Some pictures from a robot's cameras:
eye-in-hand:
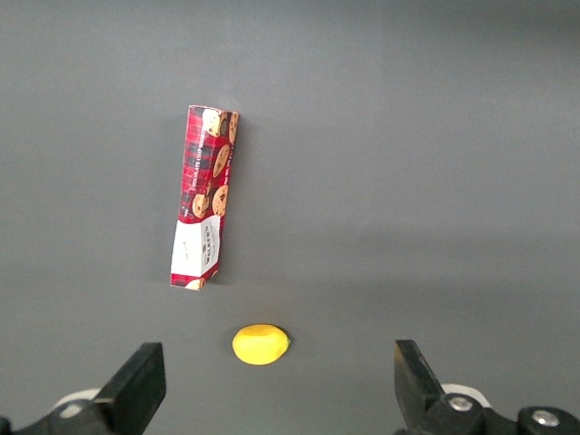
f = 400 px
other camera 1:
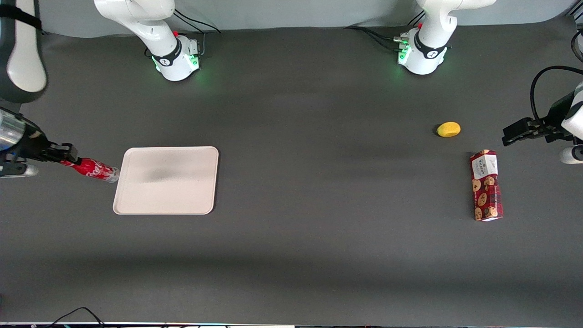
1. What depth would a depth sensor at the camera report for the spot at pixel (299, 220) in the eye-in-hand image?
22.5 inches
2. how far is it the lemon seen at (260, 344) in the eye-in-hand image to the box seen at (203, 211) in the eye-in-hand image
8.4 inches
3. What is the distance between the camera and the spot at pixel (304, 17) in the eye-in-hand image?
20.1 inches
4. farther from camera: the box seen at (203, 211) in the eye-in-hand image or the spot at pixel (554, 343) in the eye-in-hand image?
The spot at pixel (554, 343) in the eye-in-hand image
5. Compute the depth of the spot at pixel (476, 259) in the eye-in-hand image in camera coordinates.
22.7 inches
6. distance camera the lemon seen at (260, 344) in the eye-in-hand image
22.5 inches
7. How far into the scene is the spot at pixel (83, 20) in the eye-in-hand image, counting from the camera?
20.5 inches
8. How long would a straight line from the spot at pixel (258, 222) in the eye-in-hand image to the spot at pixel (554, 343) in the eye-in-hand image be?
19.7 inches
